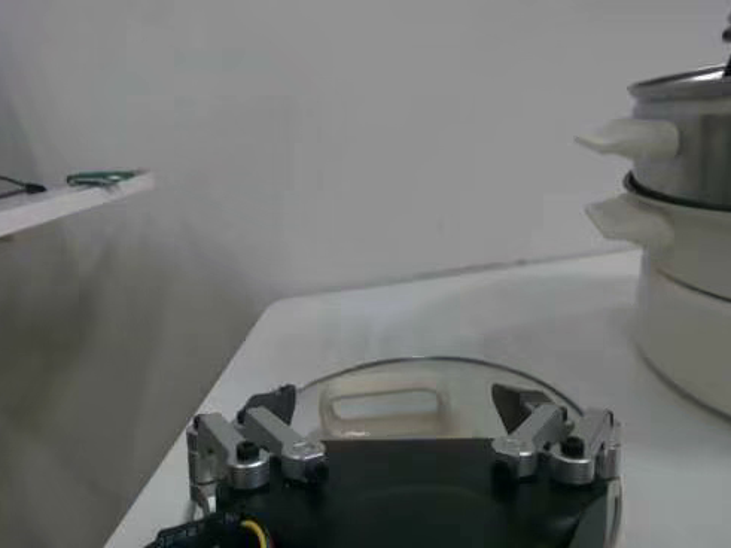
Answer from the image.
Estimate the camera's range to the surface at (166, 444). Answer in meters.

Its depth is about 0.842 m.

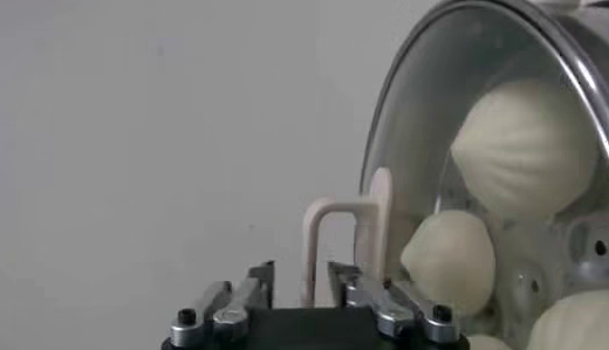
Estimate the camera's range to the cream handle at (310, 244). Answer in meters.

Its depth is about 0.239 m.

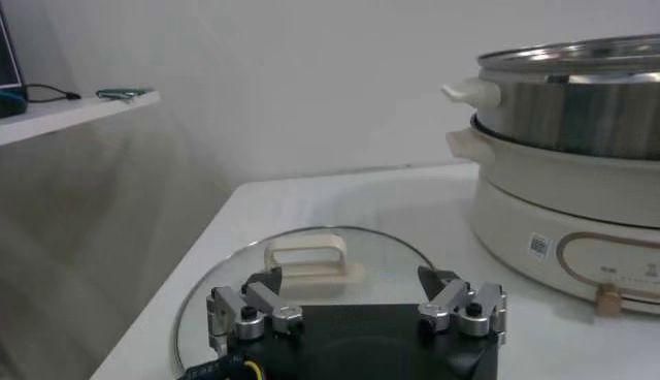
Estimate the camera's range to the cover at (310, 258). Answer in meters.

Its depth is about 0.386 m.

